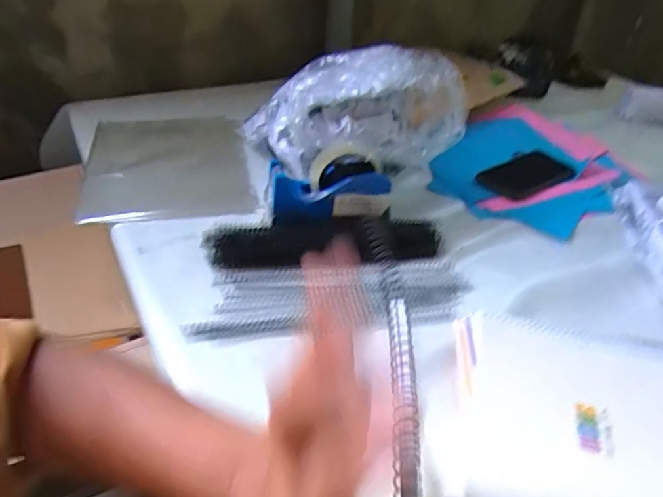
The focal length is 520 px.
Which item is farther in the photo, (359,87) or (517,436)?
(359,87)

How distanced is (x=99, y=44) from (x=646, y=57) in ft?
5.52

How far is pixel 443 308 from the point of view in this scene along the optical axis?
1.932 ft

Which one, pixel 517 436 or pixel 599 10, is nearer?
pixel 517 436

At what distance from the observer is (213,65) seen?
47.12 inches

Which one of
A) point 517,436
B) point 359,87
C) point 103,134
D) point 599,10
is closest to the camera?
point 517,436

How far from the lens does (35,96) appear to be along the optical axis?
3.443 ft

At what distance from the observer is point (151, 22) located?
40.11 inches

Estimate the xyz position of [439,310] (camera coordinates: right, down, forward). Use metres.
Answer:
(0.121, 0.070, 0.586)

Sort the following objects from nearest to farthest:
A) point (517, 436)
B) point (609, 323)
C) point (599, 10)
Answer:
point (517, 436), point (609, 323), point (599, 10)

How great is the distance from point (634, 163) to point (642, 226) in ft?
1.11

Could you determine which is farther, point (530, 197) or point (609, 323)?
point (530, 197)

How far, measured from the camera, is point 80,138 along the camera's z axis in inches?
37.77

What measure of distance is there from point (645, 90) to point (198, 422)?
111.9cm

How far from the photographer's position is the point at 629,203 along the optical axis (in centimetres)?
72.0

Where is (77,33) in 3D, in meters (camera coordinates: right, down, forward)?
(-0.473, -0.401, 0.975)

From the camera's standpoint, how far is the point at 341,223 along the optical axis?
0.67 m

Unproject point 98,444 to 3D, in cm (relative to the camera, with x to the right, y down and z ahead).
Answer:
(-11.9, 10.1, 26.8)

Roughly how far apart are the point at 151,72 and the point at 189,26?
0.14 meters

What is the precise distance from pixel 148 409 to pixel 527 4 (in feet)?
5.08

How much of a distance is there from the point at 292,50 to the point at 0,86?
2.092 feet

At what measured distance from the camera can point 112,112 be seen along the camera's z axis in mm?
930

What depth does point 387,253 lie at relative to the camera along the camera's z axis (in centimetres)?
66.3
